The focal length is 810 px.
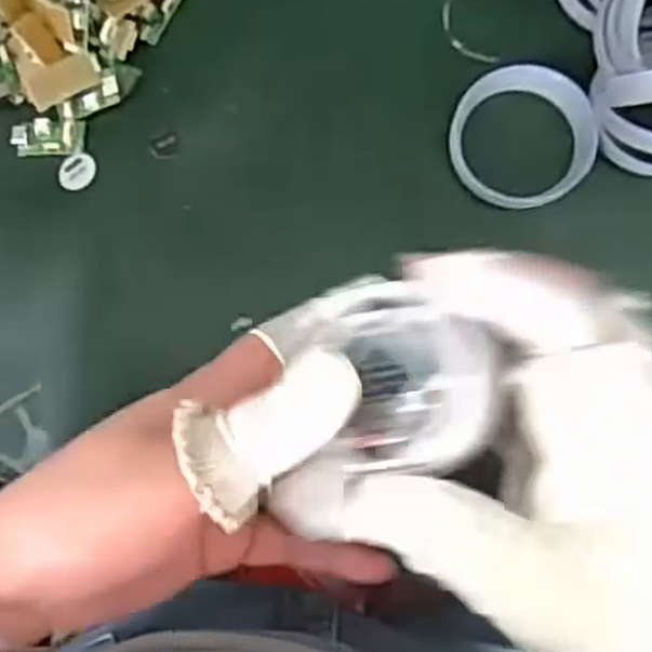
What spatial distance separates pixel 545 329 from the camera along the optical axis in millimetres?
238

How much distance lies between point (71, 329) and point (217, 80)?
128mm

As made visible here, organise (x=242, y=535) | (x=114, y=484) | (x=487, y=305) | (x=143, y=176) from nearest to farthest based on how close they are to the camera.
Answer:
(x=114, y=484) → (x=487, y=305) → (x=242, y=535) → (x=143, y=176)

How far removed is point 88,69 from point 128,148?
0.038 meters

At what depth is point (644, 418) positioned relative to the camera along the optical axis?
0.236m

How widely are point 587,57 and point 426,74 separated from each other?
0.215ft

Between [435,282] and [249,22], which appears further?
[249,22]

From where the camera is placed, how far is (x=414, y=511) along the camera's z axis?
229 millimetres

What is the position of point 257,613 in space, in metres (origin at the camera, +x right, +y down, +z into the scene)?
(-0.036, 0.156, 0.426)

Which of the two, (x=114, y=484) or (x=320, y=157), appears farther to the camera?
(x=320, y=157)

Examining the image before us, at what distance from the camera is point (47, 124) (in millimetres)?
361

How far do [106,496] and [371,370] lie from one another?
3.38 inches

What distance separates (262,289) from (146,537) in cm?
17.9

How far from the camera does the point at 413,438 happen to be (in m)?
0.240

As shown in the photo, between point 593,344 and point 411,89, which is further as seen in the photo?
point 411,89

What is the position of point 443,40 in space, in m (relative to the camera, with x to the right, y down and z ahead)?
(0.049, -0.124, 0.394)

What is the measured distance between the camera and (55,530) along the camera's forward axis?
219 mm

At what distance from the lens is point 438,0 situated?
15.65 inches

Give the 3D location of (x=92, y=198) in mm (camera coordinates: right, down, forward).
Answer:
(-103, -55, 356)

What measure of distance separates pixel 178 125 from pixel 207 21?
49 millimetres

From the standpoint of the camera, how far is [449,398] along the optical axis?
24.0 centimetres

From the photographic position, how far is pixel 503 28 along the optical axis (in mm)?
393

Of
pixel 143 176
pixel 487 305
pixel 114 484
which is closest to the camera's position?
pixel 114 484
